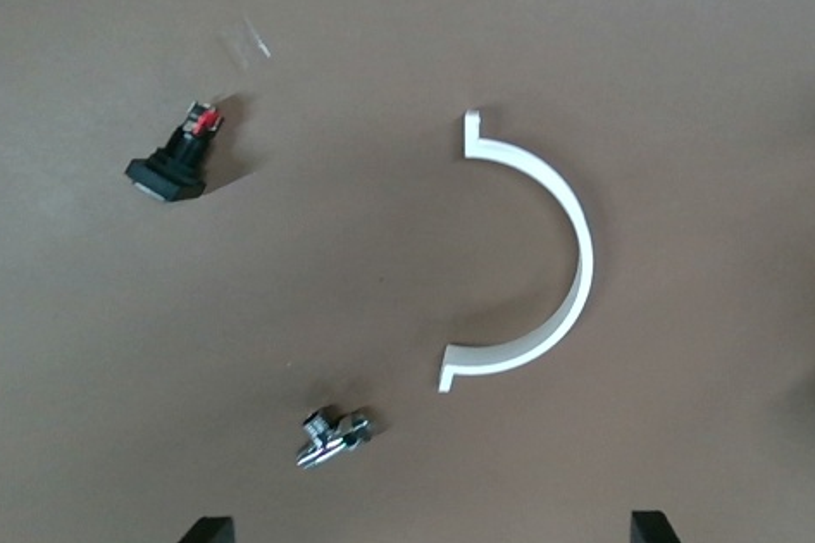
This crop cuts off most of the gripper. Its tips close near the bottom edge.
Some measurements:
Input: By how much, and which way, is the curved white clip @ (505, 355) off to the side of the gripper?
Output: Close to 28 millimetres right.
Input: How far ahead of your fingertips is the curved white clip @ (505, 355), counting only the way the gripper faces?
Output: Around 298 millimetres to go.
